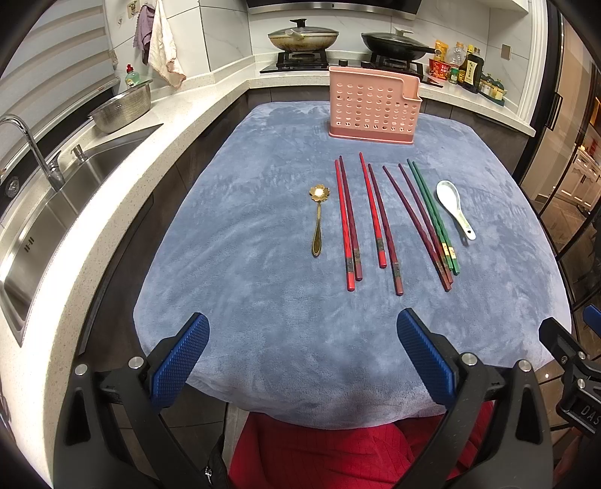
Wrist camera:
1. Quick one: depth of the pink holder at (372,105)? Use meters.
Around 0.368 m.
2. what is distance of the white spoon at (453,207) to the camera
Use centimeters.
Around 30.0 cm.
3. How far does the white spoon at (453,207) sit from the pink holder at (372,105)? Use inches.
Around 9.4 in.
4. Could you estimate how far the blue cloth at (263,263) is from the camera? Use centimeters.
Around 27.0 cm.
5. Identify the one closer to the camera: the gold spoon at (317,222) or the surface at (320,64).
The gold spoon at (317,222).
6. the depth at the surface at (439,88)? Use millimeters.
Around 652 mm.
